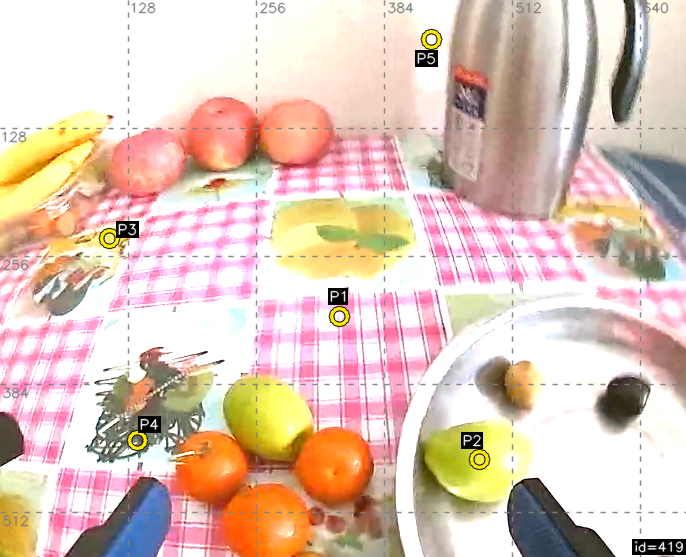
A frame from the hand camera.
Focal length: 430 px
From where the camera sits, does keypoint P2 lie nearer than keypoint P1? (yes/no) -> yes
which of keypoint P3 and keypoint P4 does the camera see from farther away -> keypoint P3
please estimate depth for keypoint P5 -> 414 mm
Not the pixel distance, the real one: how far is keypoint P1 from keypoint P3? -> 246 mm
